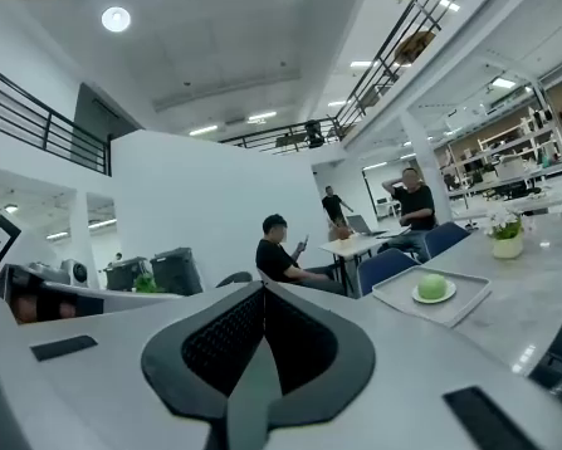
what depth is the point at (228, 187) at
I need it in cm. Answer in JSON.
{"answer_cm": 319.3}
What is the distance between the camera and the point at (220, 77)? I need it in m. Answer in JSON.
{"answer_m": 4.599}
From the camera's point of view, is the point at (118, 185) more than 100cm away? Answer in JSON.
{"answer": true}
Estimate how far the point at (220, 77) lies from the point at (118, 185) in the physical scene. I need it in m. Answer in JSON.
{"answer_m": 4.412}
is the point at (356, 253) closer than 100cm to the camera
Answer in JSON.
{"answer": false}
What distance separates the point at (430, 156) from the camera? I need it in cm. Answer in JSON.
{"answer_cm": 257.5}
